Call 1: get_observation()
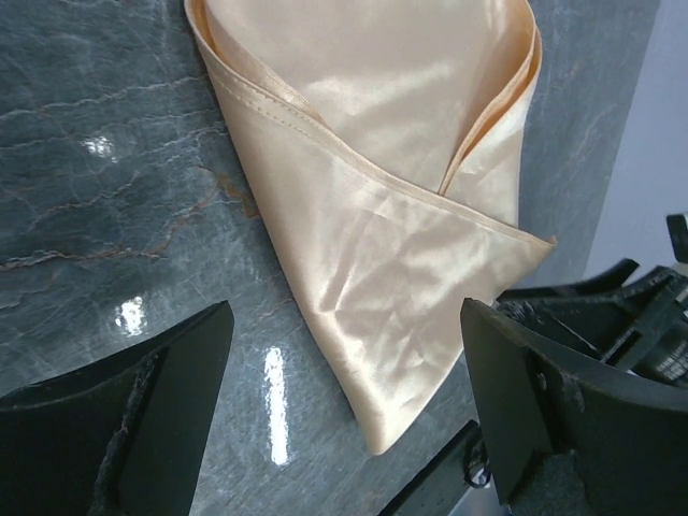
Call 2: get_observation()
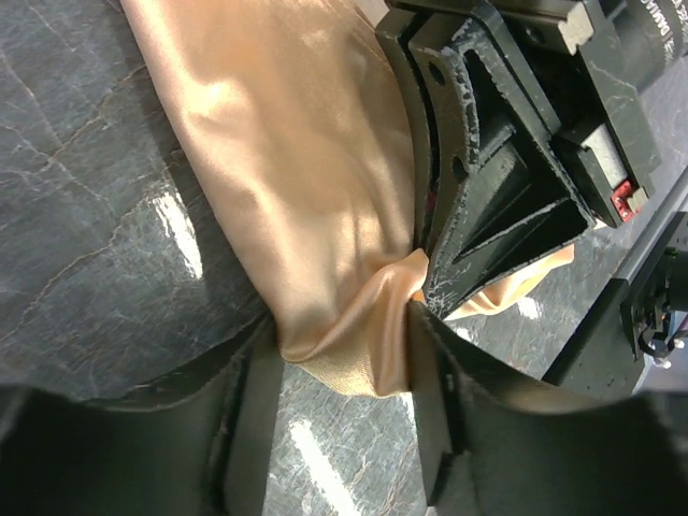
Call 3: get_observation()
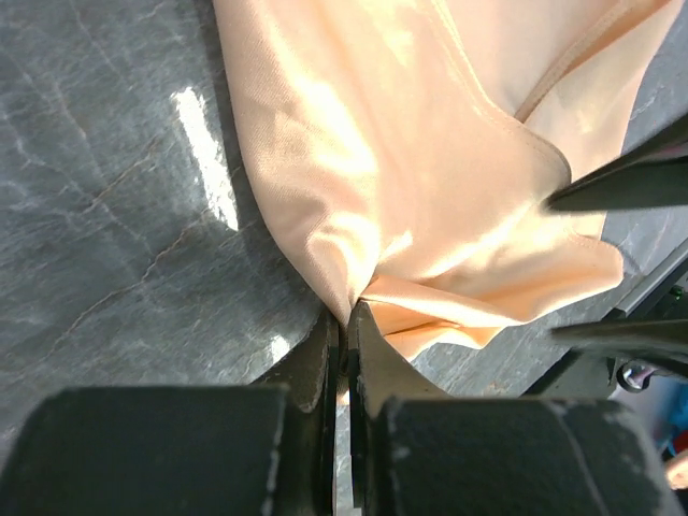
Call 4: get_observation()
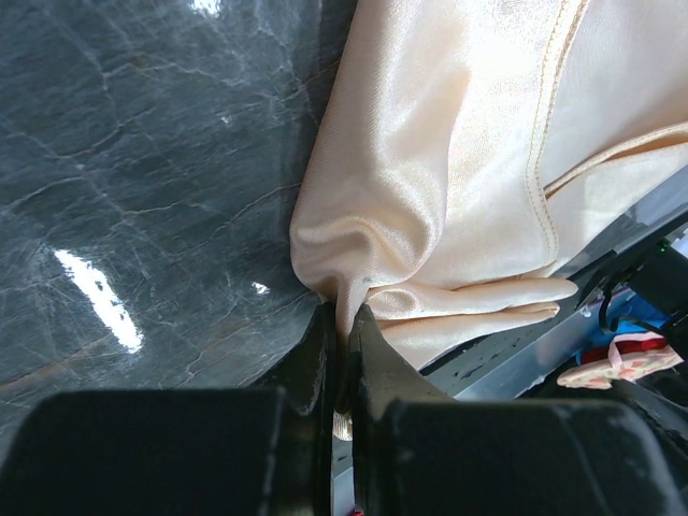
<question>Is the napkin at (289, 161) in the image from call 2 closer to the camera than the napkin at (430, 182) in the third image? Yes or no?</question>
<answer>yes</answer>
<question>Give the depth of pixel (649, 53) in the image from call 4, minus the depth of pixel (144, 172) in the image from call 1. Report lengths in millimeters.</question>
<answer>23 millimetres</answer>
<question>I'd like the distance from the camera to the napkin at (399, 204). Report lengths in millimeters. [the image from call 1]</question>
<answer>249 millimetres</answer>
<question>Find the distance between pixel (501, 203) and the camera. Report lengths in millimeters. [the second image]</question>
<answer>161 millimetres</answer>
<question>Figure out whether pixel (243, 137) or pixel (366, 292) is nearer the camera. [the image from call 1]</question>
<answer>pixel (243, 137)</answer>
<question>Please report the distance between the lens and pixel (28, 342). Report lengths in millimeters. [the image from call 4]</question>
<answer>96 millimetres</answer>
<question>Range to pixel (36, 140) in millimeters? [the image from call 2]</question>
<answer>106 millimetres</answer>
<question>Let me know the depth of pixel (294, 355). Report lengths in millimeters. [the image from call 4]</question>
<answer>96 millimetres</answer>
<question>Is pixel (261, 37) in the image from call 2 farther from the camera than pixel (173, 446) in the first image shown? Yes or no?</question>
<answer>yes</answer>
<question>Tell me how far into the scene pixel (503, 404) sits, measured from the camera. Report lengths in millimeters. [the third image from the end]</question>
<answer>60 millimetres</answer>
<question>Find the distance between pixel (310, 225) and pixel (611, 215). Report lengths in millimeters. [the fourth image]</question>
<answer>221 millimetres</answer>
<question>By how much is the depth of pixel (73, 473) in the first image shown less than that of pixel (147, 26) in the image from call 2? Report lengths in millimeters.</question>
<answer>50 millimetres</answer>
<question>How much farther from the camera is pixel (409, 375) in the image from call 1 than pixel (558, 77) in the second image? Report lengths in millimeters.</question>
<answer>152 millimetres</answer>
